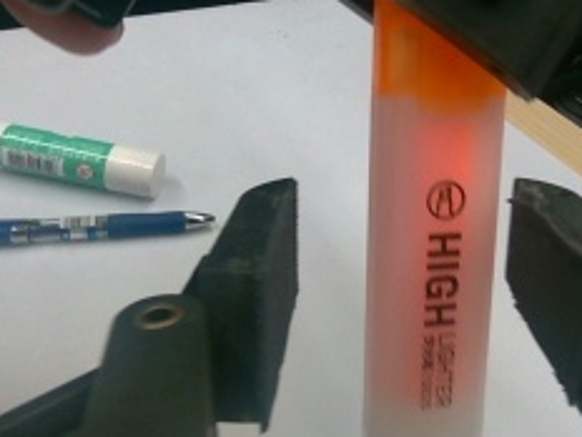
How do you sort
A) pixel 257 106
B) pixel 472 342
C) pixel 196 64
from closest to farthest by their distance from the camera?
pixel 472 342
pixel 257 106
pixel 196 64

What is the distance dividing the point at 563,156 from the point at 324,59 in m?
0.216

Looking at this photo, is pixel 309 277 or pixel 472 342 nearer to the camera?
pixel 472 342

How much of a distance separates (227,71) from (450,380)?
1.198 ft

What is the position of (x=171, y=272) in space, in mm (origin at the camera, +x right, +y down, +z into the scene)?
(-58, 26, 281)

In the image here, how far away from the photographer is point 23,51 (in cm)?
40.1

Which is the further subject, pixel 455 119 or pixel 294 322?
pixel 294 322

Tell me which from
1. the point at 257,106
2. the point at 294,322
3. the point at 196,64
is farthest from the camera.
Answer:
the point at 196,64

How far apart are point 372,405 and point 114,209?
0.796 feet

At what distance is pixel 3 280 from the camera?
0.269 m

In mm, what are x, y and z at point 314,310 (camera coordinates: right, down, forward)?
(13, 45, 274)

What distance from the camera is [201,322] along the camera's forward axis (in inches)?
2.80

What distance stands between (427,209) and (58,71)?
37.1 centimetres

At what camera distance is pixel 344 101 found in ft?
1.345

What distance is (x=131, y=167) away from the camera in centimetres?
30.0

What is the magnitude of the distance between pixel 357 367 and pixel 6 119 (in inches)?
10.16

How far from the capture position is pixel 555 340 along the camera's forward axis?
0.076 metres

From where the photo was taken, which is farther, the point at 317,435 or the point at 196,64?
the point at 196,64

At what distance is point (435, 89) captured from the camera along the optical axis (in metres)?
0.075

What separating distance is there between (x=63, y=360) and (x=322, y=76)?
283 mm

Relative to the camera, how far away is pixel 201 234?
0.989ft

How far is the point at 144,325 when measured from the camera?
7.2cm

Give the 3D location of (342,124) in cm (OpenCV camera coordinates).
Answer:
(3.8, -6.8, 39.0)
